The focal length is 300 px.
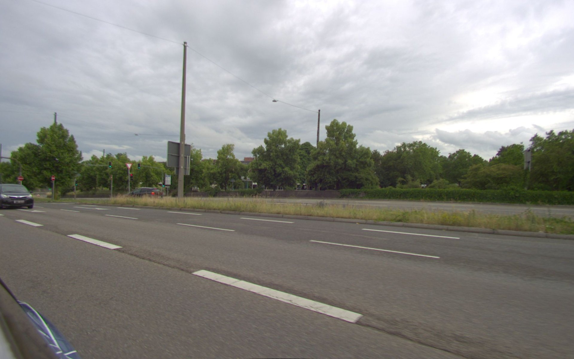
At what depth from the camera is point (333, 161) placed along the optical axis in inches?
1385

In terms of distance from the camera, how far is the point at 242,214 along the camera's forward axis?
16225mm

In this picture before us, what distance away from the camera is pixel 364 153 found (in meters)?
35.7

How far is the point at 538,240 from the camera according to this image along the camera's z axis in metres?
9.25

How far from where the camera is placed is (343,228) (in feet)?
37.0

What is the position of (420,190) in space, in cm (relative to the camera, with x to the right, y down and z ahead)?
(1409, 122, 3051)

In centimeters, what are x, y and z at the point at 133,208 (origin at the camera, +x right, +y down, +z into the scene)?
(-1053, 209, 2113)

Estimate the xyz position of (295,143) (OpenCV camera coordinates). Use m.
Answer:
(1.82, -4.86, 42.30)

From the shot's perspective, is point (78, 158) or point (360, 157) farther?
point (78, 158)

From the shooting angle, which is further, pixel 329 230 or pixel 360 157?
pixel 360 157

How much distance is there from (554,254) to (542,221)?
460 cm

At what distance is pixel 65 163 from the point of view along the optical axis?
124 ft

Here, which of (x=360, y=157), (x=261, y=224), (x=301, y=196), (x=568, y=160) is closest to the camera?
(x=261, y=224)

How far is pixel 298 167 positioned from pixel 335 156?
9.93 meters

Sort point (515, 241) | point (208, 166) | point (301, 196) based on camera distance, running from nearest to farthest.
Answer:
point (515, 241)
point (301, 196)
point (208, 166)

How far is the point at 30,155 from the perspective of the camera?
35.9 meters

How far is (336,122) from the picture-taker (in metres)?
37.4

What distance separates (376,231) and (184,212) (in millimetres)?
12511

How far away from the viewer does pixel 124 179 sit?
68.8 meters

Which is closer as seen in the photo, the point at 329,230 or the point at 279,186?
the point at 329,230

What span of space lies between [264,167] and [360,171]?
12.7 m

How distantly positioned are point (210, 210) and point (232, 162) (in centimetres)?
3139

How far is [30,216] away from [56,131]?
3003 cm
